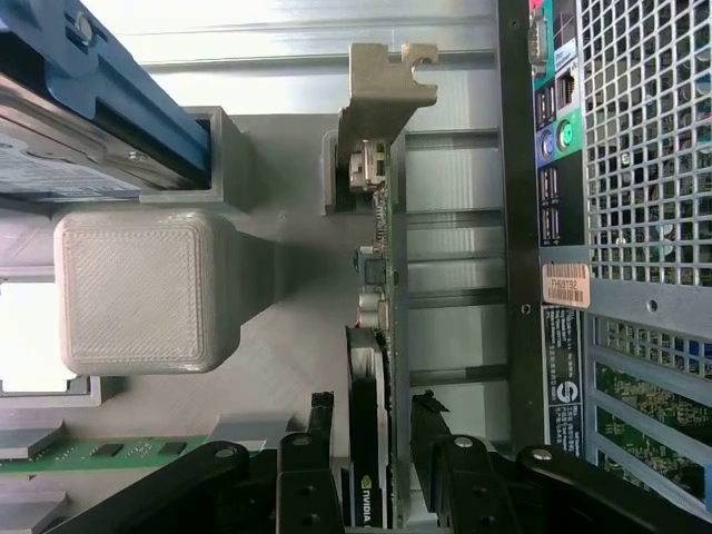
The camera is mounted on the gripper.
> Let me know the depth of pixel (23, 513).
20.1 cm
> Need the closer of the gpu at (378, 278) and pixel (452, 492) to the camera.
Pixel (452, 492)
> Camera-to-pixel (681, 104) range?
11.8 cm
